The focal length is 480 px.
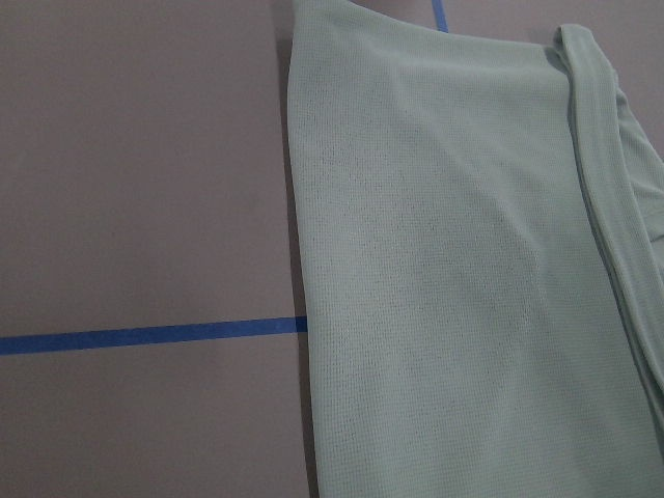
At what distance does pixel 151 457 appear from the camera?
0.266m

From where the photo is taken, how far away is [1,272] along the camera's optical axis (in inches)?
10.97

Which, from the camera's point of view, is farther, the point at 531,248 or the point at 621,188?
the point at 621,188

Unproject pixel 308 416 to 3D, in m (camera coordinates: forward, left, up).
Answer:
(0.291, 0.014, -0.099)

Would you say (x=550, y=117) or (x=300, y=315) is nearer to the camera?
(x=300, y=315)

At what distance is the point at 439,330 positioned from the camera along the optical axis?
0.324m

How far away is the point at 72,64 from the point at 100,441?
0.809 ft

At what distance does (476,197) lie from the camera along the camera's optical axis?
0.368 meters

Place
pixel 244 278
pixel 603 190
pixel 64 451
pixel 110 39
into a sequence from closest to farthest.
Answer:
pixel 64 451
pixel 244 278
pixel 110 39
pixel 603 190

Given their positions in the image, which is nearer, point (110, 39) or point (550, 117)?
point (110, 39)

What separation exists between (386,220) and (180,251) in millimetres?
142

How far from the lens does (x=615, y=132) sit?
41.9 centimetres

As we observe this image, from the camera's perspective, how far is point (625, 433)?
33.2 cm

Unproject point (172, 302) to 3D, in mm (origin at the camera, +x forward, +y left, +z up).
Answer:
(295, 97, -31)

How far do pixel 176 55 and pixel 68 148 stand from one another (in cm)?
10.3

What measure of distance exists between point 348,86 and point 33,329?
27.1cm

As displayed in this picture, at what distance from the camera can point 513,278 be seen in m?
0.351

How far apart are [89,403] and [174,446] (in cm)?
5.3

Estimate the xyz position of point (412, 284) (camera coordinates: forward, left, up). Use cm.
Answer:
(33.1, -5.5, -2.3)

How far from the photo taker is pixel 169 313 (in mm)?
292

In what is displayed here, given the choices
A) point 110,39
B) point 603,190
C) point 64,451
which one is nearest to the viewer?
point 64,451

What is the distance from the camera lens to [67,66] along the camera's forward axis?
329mm
